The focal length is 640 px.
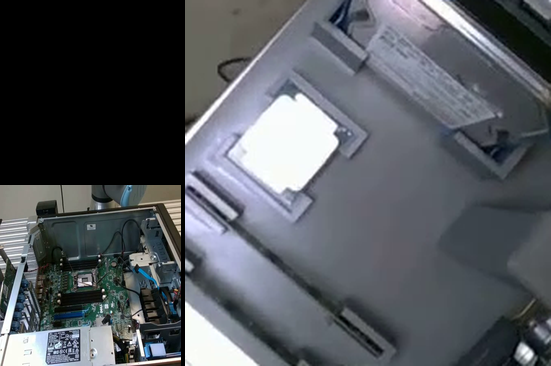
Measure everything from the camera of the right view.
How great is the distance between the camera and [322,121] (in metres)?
0.349

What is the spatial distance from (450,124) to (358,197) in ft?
0.222

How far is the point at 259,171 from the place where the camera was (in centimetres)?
34.4

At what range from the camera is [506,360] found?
296 mm

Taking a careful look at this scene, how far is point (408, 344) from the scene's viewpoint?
1.204ft

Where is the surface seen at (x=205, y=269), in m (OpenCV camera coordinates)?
(-0.091, 0.048, 0.354)

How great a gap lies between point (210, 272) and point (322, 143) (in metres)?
0.096

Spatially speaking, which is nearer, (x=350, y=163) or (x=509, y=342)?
(x=509, y=342)

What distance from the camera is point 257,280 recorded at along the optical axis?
35.7 centimetres

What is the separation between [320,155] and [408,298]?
0.095 metres

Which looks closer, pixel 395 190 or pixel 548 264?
pixel 548 264

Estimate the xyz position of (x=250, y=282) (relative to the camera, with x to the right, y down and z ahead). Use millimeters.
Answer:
(-66, 55, 357)

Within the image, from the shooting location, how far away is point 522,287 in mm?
244

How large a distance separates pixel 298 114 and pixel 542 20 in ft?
0.522

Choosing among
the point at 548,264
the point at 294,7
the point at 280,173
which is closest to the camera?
the point at 548,264

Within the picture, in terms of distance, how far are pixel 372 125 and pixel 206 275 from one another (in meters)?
0.125

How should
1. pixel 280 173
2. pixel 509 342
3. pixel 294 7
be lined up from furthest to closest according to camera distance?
1. pixel 294 7
2. pixel 280 173
3. pixel 509 342

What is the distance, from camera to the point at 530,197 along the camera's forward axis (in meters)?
0.375

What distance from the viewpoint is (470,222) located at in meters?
0.339

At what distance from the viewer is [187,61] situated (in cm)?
119.4

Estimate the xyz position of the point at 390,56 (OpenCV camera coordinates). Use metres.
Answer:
(0.010, -0.060, 0.304)

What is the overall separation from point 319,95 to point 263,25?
916 millimetres
